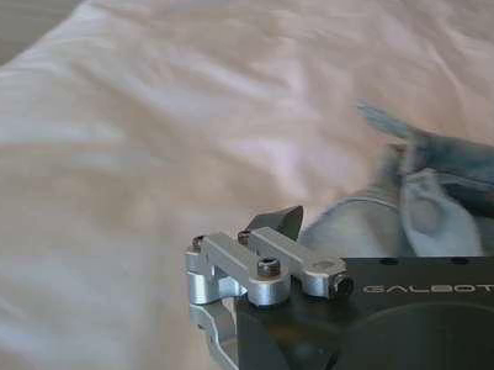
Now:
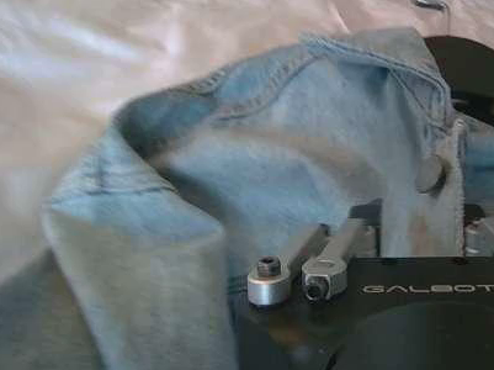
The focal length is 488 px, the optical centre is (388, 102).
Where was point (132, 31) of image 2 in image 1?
[256, 67]
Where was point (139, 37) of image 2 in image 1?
[264, 74]
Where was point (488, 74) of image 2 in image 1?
moved
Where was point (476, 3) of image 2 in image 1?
out of view
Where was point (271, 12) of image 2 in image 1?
[375, 50]
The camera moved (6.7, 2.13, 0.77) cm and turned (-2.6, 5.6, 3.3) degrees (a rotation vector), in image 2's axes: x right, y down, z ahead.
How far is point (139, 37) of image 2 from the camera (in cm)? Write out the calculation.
Match in image 1: (264, 74)
Lens distortion: small
Without the rotation = (264, 74) rotated by (2.6, -5.6, -3.3) degrees = (209, 59)
Shift in x = 209 - 139 = 70 px
Pixels from centre = 209 - 388 = -179 px
Depth = (focal length * move right - pixels from centre * move ahead) / shift = (488 * 6.7 - (-179) * 0.77) / 70 = (3269.6 - (-137.83)) / 70 = 3407.43 / 70 = 48.7 cm
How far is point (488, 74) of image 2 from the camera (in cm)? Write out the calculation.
Match in image 1: it moved, so can't triangulate
Estimated depth ≈ 29.9 cm
